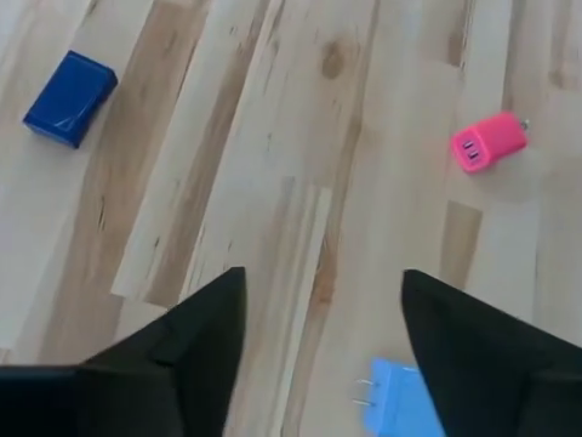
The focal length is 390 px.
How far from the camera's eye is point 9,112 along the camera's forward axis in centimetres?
27.2

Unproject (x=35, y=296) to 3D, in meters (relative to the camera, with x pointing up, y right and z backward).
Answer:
(-0.051, -0.165, -0.250)

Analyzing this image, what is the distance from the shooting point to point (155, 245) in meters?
0.271

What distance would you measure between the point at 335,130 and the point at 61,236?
0.214m

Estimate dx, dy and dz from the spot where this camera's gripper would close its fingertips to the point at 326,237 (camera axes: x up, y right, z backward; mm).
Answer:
(6, 18, -184)

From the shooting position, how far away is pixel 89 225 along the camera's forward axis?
0.872ft

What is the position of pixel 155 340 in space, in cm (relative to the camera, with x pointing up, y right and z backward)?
(-2.0, -2.3, -6.5)

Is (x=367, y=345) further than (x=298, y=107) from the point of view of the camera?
No

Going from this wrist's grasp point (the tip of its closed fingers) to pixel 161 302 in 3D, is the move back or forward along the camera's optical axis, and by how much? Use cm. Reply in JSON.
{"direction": "forward", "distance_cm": 15.4}

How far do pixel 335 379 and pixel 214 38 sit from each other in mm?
275

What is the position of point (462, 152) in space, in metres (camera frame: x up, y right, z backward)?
(0.054, 0.139, -0.319)

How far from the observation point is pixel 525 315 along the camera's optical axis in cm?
30.8

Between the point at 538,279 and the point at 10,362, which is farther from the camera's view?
the point at 538,279

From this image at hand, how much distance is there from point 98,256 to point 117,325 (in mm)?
48

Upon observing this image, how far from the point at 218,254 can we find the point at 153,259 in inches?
1.76

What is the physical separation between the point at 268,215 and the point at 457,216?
0.153 metres

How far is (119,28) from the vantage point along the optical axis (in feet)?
0.986

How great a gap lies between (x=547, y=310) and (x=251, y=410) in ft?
0.798

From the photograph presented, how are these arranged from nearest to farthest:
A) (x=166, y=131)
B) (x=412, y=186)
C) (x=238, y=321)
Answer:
(x=238, y=321)
(x=166, y=131)
(x=412, y=186)

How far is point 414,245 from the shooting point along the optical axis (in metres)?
0.304

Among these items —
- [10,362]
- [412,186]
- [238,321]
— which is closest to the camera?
[238,321]

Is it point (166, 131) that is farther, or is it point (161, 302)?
point (166, 131)

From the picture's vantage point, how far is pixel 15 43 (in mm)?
284

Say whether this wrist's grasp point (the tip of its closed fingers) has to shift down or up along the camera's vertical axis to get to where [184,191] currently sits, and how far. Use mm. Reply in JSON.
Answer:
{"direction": "up", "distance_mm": 40}

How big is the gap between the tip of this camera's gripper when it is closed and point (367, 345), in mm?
191

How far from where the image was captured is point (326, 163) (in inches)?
12.08

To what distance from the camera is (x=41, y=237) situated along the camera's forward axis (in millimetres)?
259
